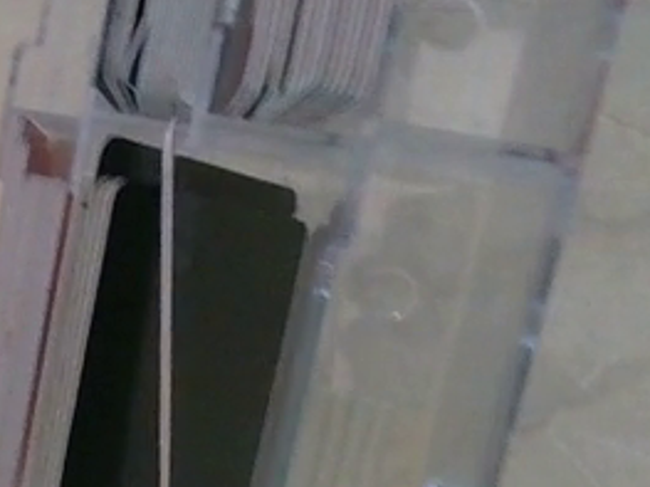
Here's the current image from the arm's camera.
Q: Find the distance between the spot at pixel [512, 181] and the camera. I need it in inches.
A: 8.1 inches
Q: What's the distance from my viewpoint to the spot at pixel [325, 379], in inches?
A: 8.2 inches
Q: From the camera, how far is the spot at pixel [344, 384], in inches?
A: 8.1 inches
